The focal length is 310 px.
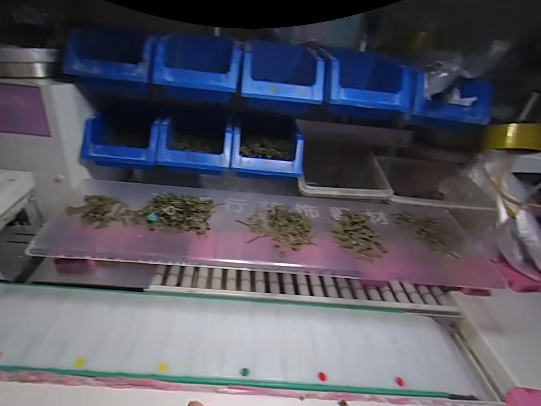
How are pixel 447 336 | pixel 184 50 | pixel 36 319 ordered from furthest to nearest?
pixel 184 50 → pixel 447 336 → pixel 36 319

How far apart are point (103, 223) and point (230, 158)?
0.227 metres

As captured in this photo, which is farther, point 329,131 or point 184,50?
point 329,131

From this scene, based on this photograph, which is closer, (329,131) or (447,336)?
(447,336)

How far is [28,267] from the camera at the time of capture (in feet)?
1.471

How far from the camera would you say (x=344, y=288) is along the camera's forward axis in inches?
20.53

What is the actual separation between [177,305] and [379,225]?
336mm

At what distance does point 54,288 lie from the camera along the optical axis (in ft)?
1.384

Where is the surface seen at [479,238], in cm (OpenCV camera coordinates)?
(38.6, 6.7, 61.8)

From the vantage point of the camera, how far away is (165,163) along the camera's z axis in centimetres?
51.5

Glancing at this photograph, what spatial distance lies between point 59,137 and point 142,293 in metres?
0.279

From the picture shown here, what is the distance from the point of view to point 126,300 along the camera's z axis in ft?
1.390

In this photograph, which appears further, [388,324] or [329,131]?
[329,131]

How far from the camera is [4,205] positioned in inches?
16.16

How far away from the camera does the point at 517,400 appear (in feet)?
1.295

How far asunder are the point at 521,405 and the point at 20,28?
0.853 metres

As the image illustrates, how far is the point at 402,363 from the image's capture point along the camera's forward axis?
41.3 cm

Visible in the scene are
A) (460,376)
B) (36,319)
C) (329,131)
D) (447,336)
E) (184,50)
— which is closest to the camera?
(36,319)

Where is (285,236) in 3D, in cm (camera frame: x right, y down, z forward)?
(2.0, 4.7, 43.9)

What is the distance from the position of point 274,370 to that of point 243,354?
4.1 centimetres

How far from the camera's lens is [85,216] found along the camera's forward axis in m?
0.403

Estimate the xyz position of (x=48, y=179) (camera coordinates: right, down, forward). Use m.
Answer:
(-0.376, -0.040, 0.493)

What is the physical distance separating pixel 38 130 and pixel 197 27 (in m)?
0.337
